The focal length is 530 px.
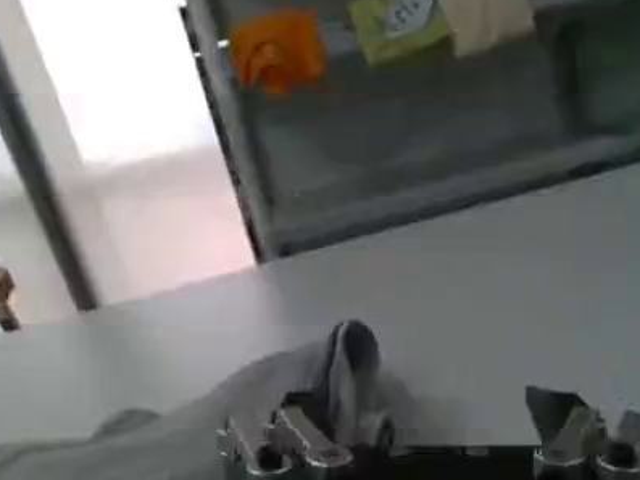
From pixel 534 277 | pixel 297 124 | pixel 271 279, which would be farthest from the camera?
pixel 297 124

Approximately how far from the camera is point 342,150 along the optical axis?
5.054ft

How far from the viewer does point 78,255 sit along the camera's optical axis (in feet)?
6.060

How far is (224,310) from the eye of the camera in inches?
21.36

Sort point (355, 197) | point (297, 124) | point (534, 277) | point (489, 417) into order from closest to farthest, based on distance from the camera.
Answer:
point (489, 417) → point (534, 277) → point (355, 197) → point (297, 124)

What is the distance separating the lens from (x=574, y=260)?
0.412m

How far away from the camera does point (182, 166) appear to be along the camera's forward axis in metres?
1.774

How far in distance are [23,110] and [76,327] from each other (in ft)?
4.514

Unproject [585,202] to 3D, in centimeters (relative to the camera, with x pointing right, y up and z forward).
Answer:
(29.6, 4.3, 55.9)

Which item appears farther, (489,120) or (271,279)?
(489,120)

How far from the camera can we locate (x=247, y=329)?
0.470 meters

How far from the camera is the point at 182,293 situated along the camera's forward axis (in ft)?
2.101

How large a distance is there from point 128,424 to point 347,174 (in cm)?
125.6

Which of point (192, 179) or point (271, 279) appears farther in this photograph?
point (192, 179)

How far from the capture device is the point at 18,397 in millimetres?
466

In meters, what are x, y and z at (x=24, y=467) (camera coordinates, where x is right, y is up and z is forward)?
(-0.165, -0.129, 0.319)

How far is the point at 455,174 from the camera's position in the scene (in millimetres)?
1273

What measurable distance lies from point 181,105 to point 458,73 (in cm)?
84.9

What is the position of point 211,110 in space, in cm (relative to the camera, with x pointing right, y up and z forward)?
(-19.8, 24.3, 105.4)

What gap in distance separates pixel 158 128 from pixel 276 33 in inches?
29.79

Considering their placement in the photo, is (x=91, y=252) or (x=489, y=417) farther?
(x=91, y=252)

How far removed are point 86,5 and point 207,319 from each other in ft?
4.900

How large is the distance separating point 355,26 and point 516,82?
2.045ft
